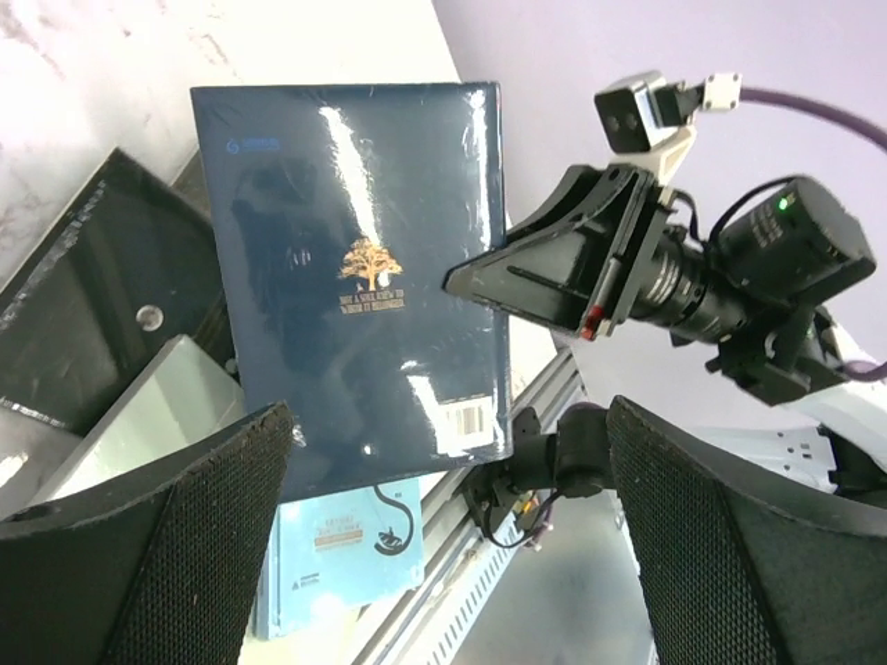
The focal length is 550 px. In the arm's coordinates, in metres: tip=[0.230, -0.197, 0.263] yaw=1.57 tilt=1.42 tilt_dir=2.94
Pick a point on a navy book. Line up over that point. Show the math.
Navy book: pixel (352, 193)
Where the gripper would land: (76, 494)
Error right in the picture ~ 0.027 m
Error up in the picture ~ 0.132 m
Picture right, in the arm's axes = (cos(yaw), sin(yaw)) = (cos(1.57), sin(1.57)) = (0.001, 1.000)
Picture up, in the arm's axes = (-sin(yaw), cos(yaw)) = (-1.000, 0.001)
Move = error right * picture right + error up * picture up = 0.027 * (0.001, 1.000) + 0.132 * (-1.000, 0.001) = (-0.132, 0.027) m
Goal = tip + move = (0.230, -0.197) + (-0.132, 0.027) = (0.098, -0.170) m
Distance to move = sqrt((-0.132)**2 + 0.027**2) = 0.135 m
Already lined up (within 0.02 m)? 0.135 >= 0.02, so no
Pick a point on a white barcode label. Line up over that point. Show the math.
White barcode label: pixel (469, 416)
Where the gripper would land: (76, 494)
Error right in the picture ~ 0.135 m
Error up in the picture ~ 0.045 m
Picture right, in the arm's axes = (cos(yaw), sin(yaw)) = (cos(1.57), sin(1.57)) = (0.001, 1.000)
Picture up, in the arm's axes = (-sin(yaw), cos(yaw)) = (-1.000, 0.001)
Move = error right * picture right + error up * picture up = 0.135 * (0.001, 1.000) + 0.045 * (-1.000, 0.001) = (-0.045, 0.135) m
Goal = tip + move = (0.230, -0.197) + (-0.045, 0.135) = (0.185, -0.062) m
Distance to move = sqrt((-0.045)**2 + 0.135**2) = 0.142 m
Already lined up (within 0.02 m)? 0.142 >= 0.02, so no
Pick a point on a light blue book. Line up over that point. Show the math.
Light blue book: pixel (343, 550)
Where the gripper would land: (76, 494)
Error right in the picture ~ 0.148 m
Error up in the picture ~ -0.022 m
Picture right, in the arm's axes = (cos(yaw), sin(yaw)) = (cos(1.57), sin(1.57)) = (0.001, 1.000)
Picture up, in the arm's axes = (-sin(yaw), cos(yaw)) = (-1.000, 0.001)
Move = error right * picture right + error up * picture up = 0.148 * (0.001, 1.000) + (-0.022) * (-1.000, 0.001) = (0.022, 0.148) m
Goal = tip + move = (0.230, -0.197) + (0.022, 0.148) = (0.252, -0.049) m
Distance to move = sqrt(0.022**2 + 0.148**2) = 0.150 m
Already lined up (within 0.02 m)? 0.150 >= 0.02, so no
